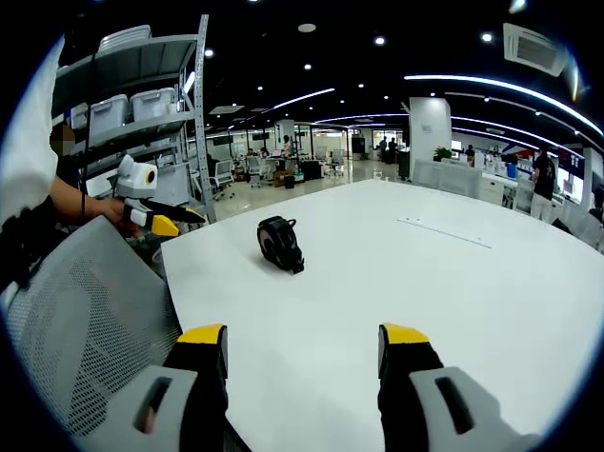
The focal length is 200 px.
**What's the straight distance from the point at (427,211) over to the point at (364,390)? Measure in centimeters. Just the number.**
61.9

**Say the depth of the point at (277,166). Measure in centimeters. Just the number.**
506.6

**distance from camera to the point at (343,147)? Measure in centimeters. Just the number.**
548.5

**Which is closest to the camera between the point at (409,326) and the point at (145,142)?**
point at (409,326)

